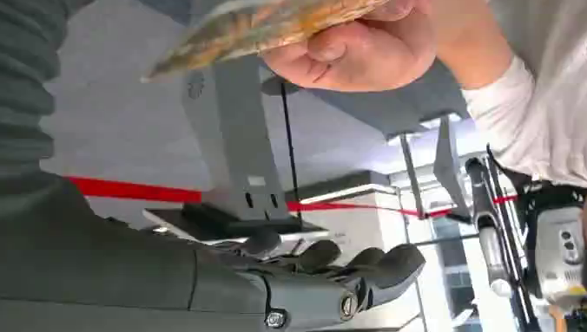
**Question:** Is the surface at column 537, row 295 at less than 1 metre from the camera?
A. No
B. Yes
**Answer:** A. No

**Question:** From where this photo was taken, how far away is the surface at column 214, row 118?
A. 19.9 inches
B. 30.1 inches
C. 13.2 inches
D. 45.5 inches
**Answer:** D. 45.5 inches

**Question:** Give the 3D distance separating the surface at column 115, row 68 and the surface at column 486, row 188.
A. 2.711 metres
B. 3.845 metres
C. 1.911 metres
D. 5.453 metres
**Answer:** C. 1.911 metres

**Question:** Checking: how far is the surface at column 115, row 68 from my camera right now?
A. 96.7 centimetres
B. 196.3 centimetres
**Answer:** B. 196.3 centimetres

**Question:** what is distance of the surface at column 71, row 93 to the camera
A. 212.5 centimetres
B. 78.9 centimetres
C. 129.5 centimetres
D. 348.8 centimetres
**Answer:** A. 212.5 centimetres

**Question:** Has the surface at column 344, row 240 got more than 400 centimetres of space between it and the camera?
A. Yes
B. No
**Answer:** A. Yes

